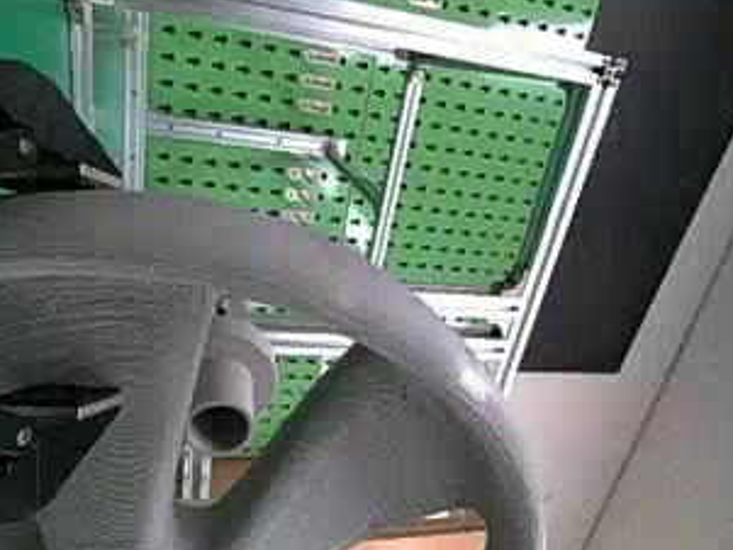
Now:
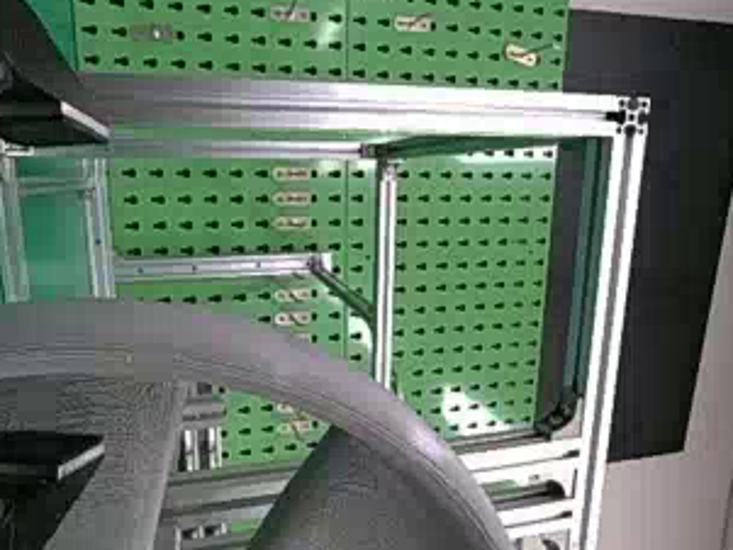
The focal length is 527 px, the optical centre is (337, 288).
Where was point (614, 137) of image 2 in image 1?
[593, 86]
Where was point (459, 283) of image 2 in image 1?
[456, 190]
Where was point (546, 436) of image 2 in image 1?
[497, 293]
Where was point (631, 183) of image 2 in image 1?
[597, 122]
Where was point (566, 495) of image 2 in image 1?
[502, 336]
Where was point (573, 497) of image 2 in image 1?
[507, 339]
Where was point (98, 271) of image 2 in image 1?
[131, 121]
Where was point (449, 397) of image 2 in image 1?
hidden
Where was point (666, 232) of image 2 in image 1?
[655, 176]
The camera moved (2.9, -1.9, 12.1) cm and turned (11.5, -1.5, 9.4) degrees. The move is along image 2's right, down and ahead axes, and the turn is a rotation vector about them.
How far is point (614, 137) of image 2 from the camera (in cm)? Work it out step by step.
In image 1: (593, 86)
Lens distortion: small
Without the rotation = (593, 86) rotated by (-11.5, 1.5, -9.4) degrees = (568, 161)
Parallax in x = 568 − 614 = -46 px
Pixels from centre = 568 − 337 = 231 px
Depth = (focal length × move right − pixels from centre × move ahead) / parallax = (527 × 2.9 − 231 × 12.1) / (-46) = (1528.3 − 2795.1) / (-46) = -1266.8 / (-46) = 27.5 cm
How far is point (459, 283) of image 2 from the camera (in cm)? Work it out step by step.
In image 1: (456, 190)
Lens distortion: small
Without the rotation = (456, 190) rotated by (-11.5, 1.5, -9.4) degrees = (459, 277)
Parallax in y = 277 − 283 = -6 px, too small to triangulate
Estimated depth ≈ 120.6 cm
